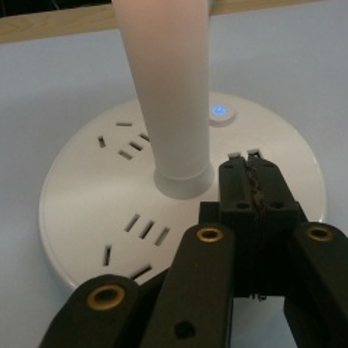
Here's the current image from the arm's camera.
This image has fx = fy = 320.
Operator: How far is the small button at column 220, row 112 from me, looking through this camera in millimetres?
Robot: Approx. 151 mm.
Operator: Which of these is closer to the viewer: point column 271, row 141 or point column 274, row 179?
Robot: Point column 274, row 179.
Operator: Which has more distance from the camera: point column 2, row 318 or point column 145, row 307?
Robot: Point column 2, row 318.
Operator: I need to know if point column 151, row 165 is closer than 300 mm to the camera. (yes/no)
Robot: Yes.
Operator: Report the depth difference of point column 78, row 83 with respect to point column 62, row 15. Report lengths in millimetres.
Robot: Approx. -108 mm.
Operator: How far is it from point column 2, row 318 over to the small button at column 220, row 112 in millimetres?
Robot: Approx. 129 mm.
